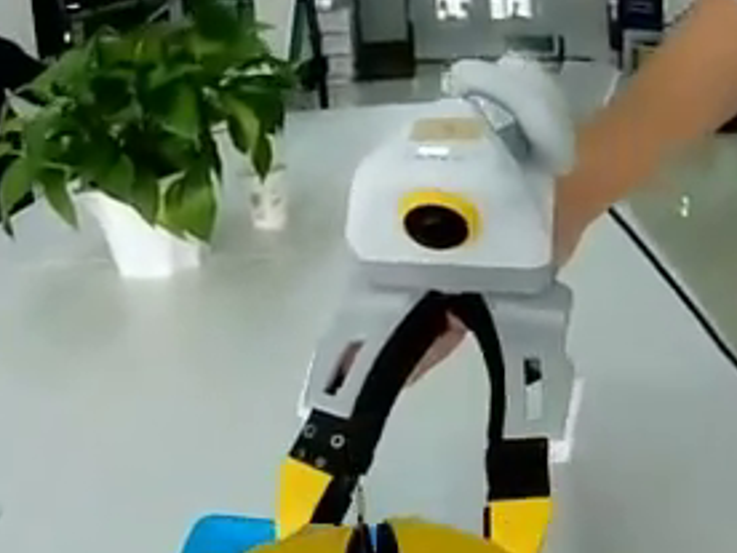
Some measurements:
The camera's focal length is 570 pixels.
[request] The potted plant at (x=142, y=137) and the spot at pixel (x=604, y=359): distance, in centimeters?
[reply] Around 50 centimeters.
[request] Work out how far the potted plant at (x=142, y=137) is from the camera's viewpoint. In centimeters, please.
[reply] Around 55 centimeters.
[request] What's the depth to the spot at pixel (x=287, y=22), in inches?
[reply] Around 71 inches.
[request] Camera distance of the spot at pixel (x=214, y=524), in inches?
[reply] Around 10 inches.
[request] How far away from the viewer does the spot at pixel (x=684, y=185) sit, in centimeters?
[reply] Around 336 centimeters.
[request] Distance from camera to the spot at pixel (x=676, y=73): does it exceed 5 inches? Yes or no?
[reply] Yes.
